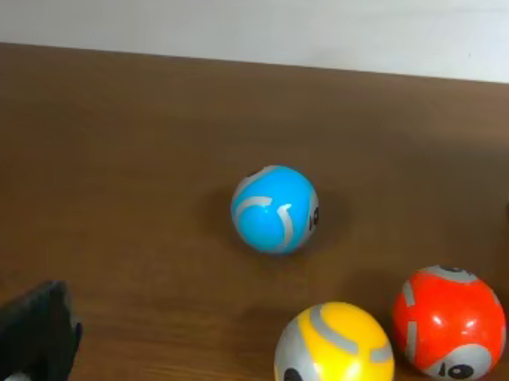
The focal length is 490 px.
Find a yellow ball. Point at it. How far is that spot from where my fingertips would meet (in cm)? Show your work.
Where the fingertips would meet: pixel (305, 303), depth ≈ 9.5 cm
Yellow ball: pixel (334, 363), depth ≈ 21.8 cm
Ahead = object depth − fingertip depth = 21.8 − 9.5 = 12.3 cm
Right of the fingertips ≈ 1.2 cm
Down from the fingertips ≈ 7.1 cm
Straight-line distance = √(ahead² + right² + down²) = √(12.3² + 1.2² + 7.1²) = 14.3 cm
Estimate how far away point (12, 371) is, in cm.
7.5
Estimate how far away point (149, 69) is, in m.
0.613
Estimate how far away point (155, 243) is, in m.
0.349
